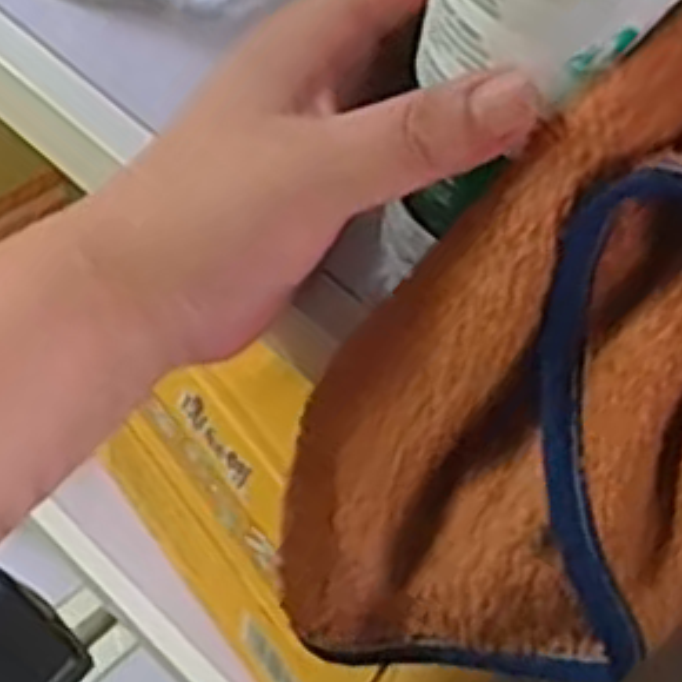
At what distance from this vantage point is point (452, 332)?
32.1 centimetres

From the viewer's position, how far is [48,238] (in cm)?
32.8

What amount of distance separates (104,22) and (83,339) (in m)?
0.179

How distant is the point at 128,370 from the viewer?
33.2cm

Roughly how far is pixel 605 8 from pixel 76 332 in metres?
0.142

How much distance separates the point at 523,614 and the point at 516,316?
83 millimetres

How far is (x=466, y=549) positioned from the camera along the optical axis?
343 millimetres

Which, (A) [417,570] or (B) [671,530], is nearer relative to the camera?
(B) [671,530]

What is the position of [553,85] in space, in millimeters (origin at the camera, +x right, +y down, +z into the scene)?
(46, -55, 291)

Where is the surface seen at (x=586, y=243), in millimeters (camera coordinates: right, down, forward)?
(55, -22, 300)

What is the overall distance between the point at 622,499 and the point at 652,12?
108mm

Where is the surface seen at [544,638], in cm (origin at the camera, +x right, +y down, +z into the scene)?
(5.3, 7.8, 34.4)

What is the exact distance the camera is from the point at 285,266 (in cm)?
32.2

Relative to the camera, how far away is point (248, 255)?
31.6 centimetres

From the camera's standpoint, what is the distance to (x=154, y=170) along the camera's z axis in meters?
0.327

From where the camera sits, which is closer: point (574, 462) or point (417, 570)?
point (574, 462)

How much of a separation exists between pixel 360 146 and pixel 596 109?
5.2cm

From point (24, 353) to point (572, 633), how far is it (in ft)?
0.516

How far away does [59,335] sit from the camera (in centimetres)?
31.8

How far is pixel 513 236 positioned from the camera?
12.01 inches
